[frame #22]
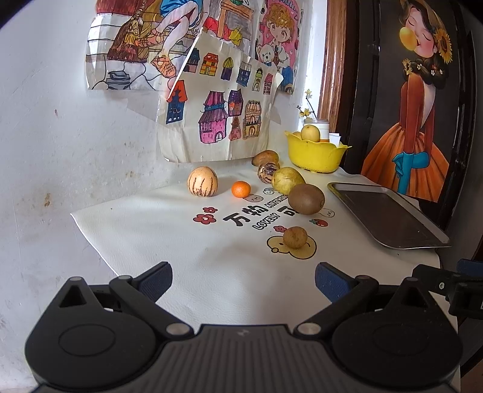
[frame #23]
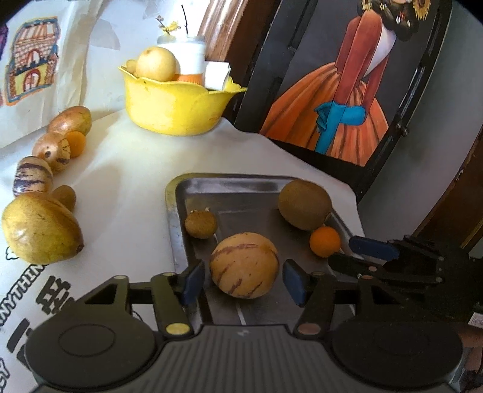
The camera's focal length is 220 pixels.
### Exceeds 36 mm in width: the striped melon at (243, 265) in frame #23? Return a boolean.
True

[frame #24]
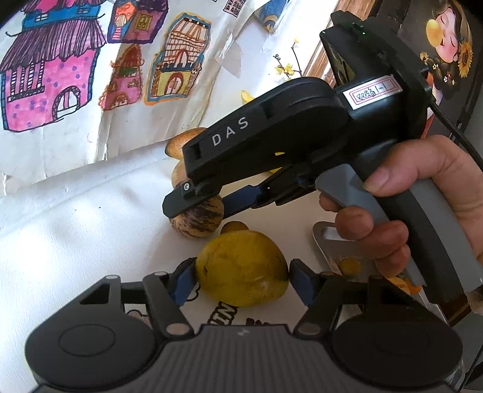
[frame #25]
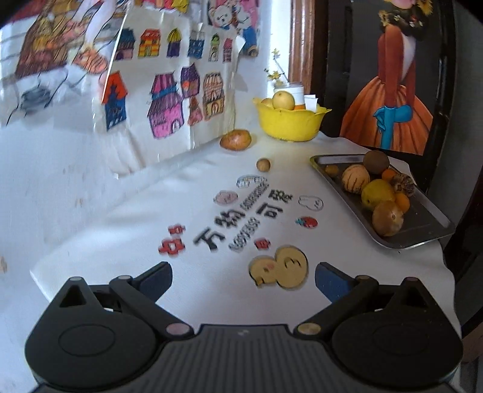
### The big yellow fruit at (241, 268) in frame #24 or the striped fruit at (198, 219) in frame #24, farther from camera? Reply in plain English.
The striped fruit, by depth.

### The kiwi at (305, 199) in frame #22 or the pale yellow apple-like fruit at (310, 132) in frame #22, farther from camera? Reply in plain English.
The pale yellow apple-like fruit, by depth.

